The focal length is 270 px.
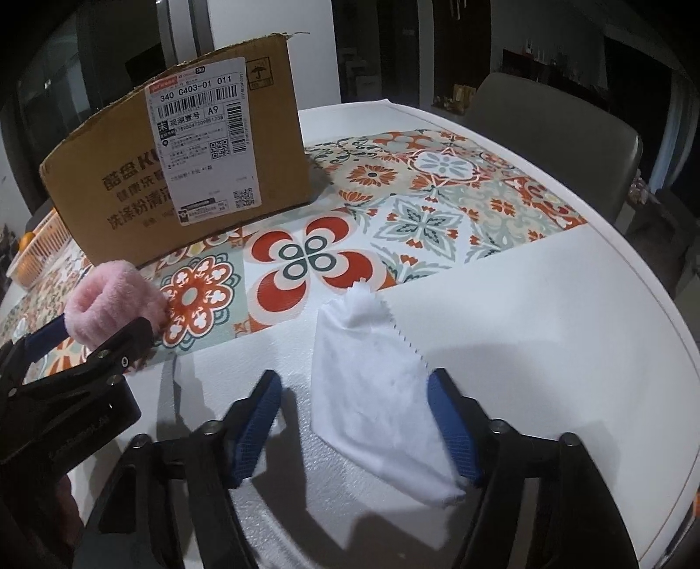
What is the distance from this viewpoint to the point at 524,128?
12.31 inches

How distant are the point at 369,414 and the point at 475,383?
0.054m

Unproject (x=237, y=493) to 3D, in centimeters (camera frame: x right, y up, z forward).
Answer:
(-5.3, -8.8, 9.2)

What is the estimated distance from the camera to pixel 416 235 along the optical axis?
19.0 centimetres

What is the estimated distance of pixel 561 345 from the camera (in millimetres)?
125

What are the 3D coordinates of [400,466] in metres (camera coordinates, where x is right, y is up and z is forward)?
(0.019, -0.067, 0.094)

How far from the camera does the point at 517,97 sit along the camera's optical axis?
0.306 m

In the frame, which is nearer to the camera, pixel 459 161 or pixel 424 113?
pixel 459 161

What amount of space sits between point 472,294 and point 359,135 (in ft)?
1.036

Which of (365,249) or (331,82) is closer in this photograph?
(365,249)

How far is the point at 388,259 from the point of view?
176 millimetres

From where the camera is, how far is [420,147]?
306 millimetres

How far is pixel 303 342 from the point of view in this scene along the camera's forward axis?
0.463 ft

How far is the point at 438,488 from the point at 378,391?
0.054 meters

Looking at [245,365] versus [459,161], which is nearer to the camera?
[245,365]

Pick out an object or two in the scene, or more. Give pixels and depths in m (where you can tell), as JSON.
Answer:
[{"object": "box", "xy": [175, 175], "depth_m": 0.154}, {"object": "ring", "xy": [116, 302]}, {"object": "white cloth", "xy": [376, 385], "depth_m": 0.123}, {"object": "grey chair", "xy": [556, 136], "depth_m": 0.266}]

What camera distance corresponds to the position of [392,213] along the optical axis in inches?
8.21

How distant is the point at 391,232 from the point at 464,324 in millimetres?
89
